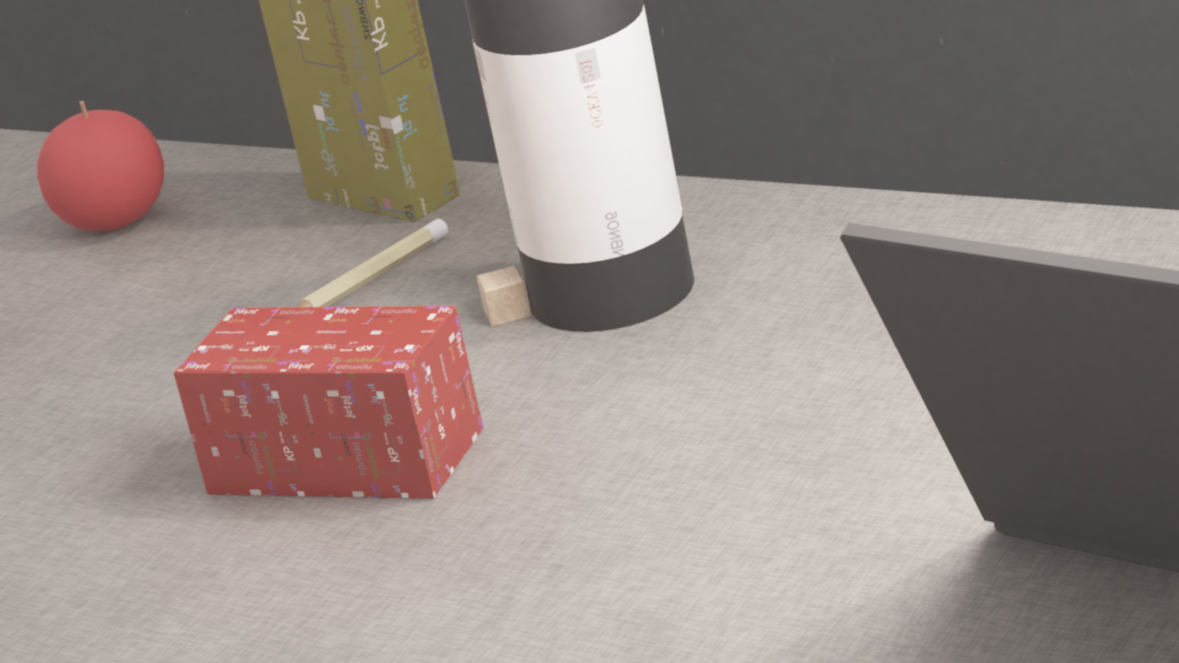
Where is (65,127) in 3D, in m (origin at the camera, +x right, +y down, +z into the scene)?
(-0.308, -0.120, 1.735)

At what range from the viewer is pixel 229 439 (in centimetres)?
141.6

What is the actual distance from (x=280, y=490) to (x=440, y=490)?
8.1cm

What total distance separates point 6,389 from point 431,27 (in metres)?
0.496

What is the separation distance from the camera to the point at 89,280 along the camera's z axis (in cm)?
169.8

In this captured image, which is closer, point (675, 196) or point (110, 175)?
point (675, 196)

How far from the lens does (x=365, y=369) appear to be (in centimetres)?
137.1

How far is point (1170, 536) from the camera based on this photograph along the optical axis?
3.941 feet

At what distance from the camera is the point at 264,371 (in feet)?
4.559

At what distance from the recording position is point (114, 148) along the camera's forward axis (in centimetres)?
172.0

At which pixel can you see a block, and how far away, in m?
(504, 295), 1.540 m

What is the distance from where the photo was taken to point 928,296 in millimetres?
1151

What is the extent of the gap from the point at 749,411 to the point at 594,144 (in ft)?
0.534

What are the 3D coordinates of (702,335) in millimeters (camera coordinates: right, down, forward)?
(57, 2, 1493)

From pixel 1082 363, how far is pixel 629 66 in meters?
0.403

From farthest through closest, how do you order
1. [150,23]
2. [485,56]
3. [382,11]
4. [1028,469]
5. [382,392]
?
[150,23] → [382,11] → [485,56] → [382,392] → [1028,469]

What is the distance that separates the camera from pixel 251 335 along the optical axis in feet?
4.683

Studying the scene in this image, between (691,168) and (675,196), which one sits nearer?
(675,196)
